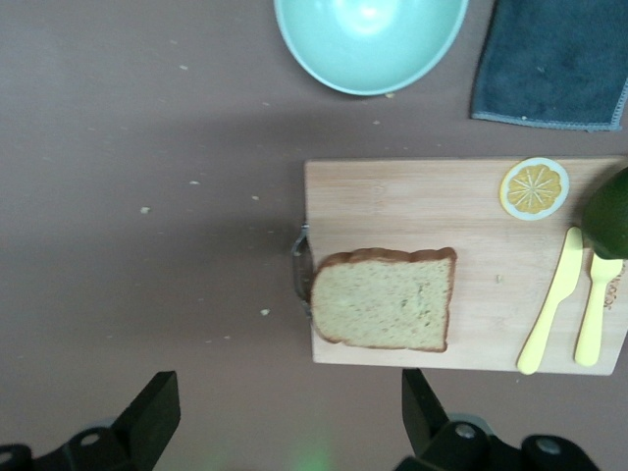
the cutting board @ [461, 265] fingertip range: 10.5in.
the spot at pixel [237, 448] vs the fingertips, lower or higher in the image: Lower.
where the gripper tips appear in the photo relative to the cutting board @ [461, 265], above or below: Below.
